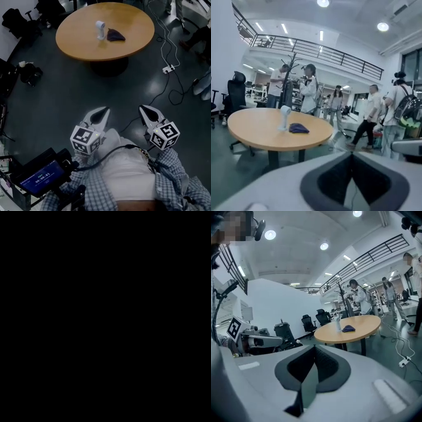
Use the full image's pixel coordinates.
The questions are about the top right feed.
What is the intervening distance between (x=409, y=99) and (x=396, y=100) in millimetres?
186

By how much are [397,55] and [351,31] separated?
2.606m

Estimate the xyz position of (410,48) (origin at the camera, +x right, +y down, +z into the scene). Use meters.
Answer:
(3.641, -2.556, 1.971)

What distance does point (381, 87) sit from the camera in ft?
12.456

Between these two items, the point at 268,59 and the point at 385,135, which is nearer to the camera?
the point at 385,135

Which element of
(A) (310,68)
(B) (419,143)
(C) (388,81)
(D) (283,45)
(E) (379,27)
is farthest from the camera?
(D) (283,45)

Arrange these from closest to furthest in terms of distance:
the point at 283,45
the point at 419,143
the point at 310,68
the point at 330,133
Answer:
the point at 419,143 → the point at 330,133 → the point at 310,68 → the point at 283,45

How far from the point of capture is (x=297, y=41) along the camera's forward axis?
156.62 inches

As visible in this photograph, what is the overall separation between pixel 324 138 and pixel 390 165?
1.967 feet

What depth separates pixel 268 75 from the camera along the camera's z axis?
6.257m

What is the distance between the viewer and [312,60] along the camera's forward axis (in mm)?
3672

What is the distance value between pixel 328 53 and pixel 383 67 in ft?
10.266

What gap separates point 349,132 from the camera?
112.69 inches

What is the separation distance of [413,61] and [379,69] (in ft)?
5.992

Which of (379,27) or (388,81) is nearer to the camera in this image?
(379,27)

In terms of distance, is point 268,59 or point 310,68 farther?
point 268,59

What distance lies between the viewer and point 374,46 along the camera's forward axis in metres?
3.673

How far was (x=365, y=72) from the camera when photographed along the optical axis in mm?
3931

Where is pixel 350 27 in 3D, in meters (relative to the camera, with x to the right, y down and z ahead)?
(1.312, -3.798, 3.326)

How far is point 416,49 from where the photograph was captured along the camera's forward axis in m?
1.807

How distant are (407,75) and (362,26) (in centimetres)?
315.8

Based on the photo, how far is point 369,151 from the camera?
159.9 centimetres

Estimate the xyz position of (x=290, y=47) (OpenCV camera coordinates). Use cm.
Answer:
(-140.9, -277.1, 410.8)
